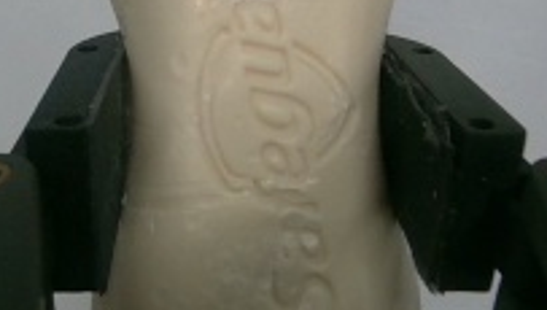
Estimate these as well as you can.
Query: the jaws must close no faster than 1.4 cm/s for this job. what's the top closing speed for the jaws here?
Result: the jaws can close at 1.4 cm/s at most.
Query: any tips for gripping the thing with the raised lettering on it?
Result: squeeze it gently and evenly around the narrower middle so it doesn't slip or get dented.
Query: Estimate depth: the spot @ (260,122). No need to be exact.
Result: About 88 millimeters
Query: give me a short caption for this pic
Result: embossed item between gripper jaws
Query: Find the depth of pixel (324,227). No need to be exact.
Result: About 89 millimeters
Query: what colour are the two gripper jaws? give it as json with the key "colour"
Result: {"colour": "black"}
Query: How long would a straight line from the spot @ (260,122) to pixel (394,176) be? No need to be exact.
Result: About 24 millimeters
